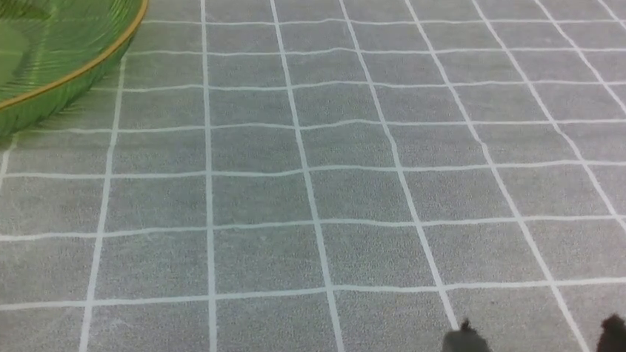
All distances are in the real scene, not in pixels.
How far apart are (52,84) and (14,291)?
0.101 meters

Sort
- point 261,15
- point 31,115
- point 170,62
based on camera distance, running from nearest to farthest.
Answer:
1. point 31,115
2. point 170,62
3. point 261,15

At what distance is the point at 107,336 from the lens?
0.248 meters

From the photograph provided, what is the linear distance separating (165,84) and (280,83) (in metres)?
0.066

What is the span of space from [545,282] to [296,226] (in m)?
0.108

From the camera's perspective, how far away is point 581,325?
0.887ft

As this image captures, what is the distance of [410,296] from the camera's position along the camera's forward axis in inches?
10.84

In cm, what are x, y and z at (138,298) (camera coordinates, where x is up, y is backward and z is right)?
(-4.9, -26.3, -7.0)

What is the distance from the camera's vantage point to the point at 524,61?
427mm

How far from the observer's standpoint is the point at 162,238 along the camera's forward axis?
0.290 metres

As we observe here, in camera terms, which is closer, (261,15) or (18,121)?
(18,121)

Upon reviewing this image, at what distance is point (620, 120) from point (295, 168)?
0.613 ft

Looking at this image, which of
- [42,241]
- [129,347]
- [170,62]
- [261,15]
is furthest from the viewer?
[261,15]

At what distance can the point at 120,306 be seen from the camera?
260mm

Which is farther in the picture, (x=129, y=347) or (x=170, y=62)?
(x=170, y=62)

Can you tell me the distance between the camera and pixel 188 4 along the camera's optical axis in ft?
1.500

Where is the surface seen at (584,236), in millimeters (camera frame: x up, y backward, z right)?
(-27, -310, 123)

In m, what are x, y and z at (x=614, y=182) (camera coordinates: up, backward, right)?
(-0.004, -0.342, 0.149)

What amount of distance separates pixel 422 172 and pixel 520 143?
0.061 meters

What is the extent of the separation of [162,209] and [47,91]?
77mm

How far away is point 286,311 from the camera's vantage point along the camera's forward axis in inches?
10.40

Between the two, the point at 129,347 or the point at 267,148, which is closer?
the point at 129,347

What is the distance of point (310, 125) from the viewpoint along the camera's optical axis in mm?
362
